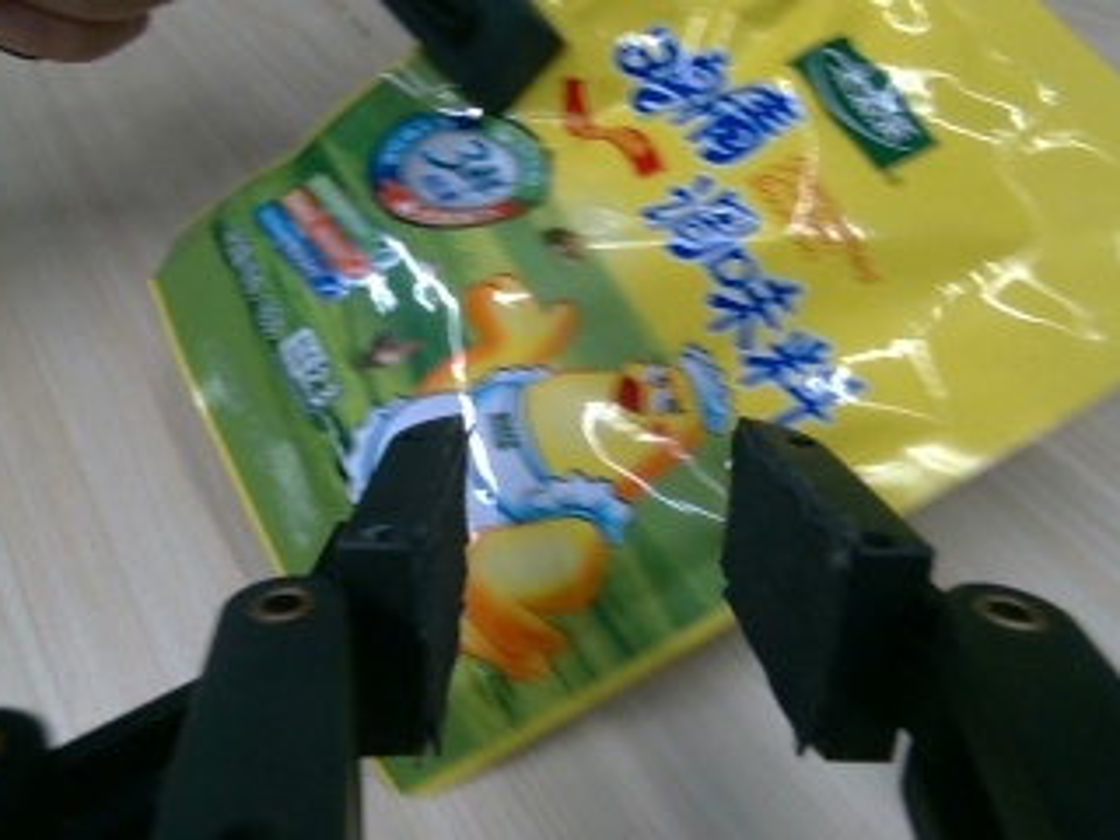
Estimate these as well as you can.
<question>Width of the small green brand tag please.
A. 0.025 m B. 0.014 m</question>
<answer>B.</answer>
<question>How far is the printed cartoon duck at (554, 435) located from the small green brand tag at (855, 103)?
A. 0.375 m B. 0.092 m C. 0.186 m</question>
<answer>B.</answer>
